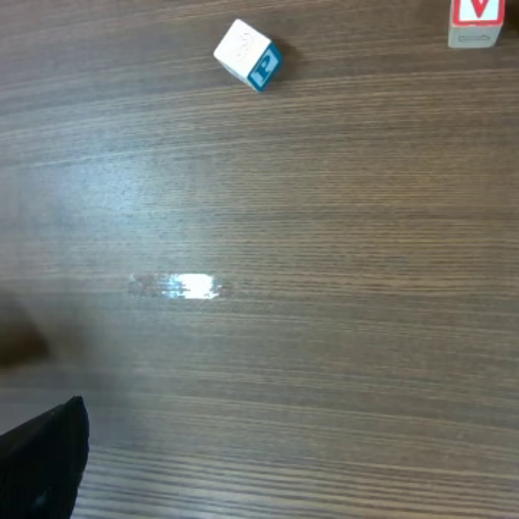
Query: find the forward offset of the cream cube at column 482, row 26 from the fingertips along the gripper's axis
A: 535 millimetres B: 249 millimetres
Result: B
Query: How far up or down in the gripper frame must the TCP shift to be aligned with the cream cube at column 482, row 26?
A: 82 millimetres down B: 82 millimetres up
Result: B
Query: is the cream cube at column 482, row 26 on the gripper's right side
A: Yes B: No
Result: A
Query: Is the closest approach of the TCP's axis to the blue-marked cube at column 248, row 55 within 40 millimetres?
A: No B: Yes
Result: A
